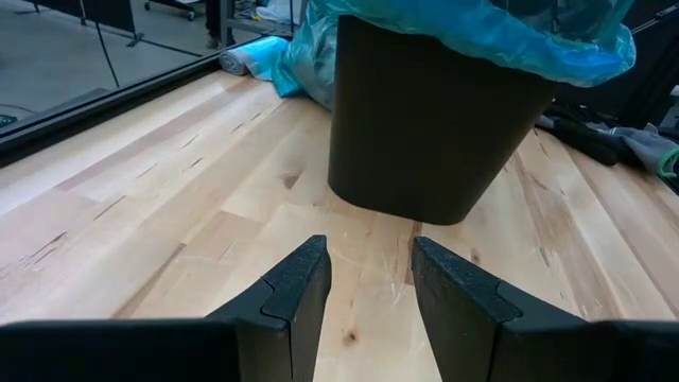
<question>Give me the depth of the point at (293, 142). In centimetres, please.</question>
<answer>Looking through the camera, the point at (293, 142) is about 38.9 cm away.</answer>
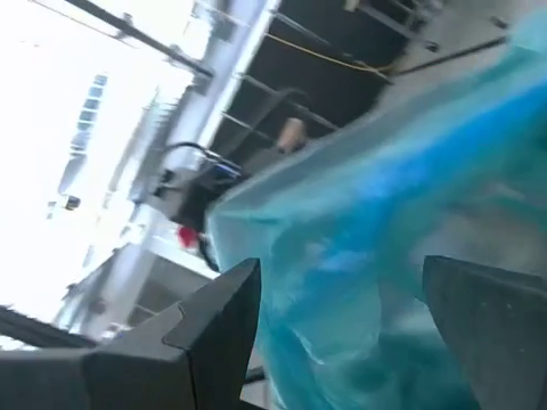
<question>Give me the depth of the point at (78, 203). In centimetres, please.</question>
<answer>Looking through the camera, the point at (78, 203) is about 445.9 cm away.</answer>
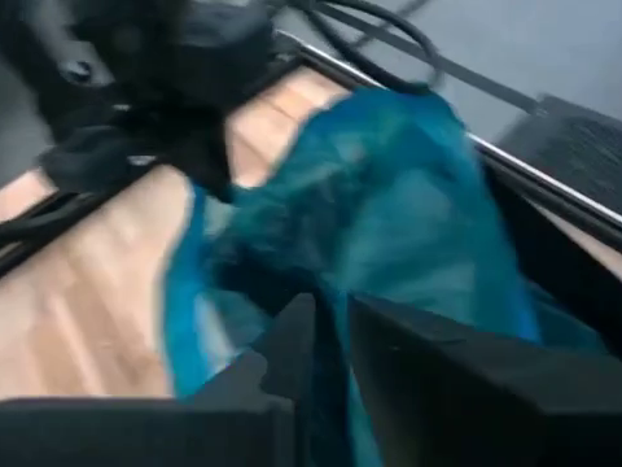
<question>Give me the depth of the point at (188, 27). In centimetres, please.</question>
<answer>Looking through the camera, the point at (188, 27) is about 21.9 cm away.</answer>
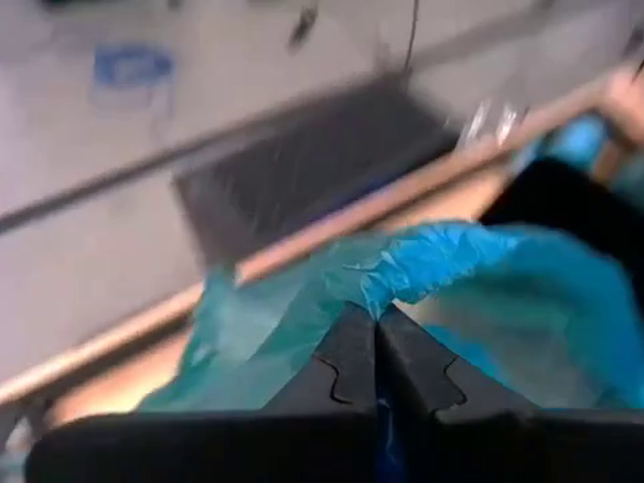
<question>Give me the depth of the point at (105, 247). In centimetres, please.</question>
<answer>Looking through the camera, the point at (105, 247) is about 141.5 cm away.</answer>
